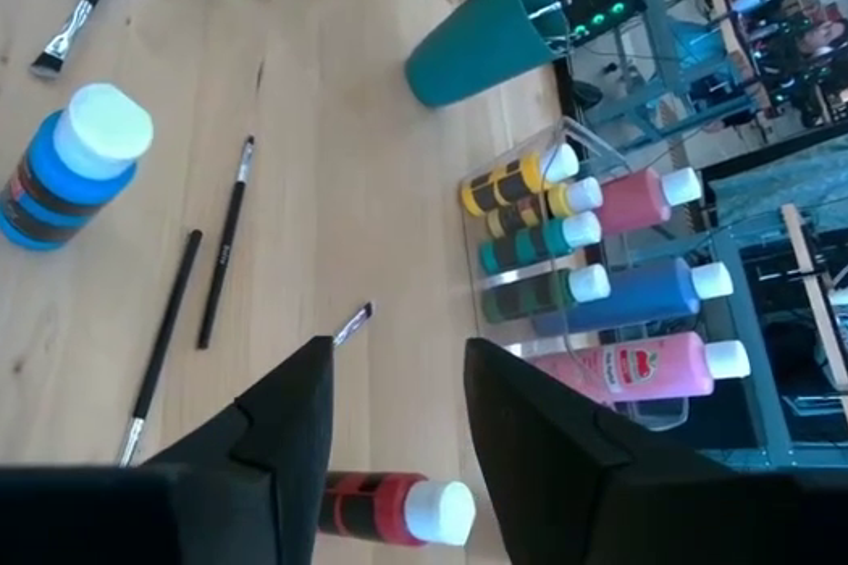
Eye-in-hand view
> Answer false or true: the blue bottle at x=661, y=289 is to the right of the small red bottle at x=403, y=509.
true
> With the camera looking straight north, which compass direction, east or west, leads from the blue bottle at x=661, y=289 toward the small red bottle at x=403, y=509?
west
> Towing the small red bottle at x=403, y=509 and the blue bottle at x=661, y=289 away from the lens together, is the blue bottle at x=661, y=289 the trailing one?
no
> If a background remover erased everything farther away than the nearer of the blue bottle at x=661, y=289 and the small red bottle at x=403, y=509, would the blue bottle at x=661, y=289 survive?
no
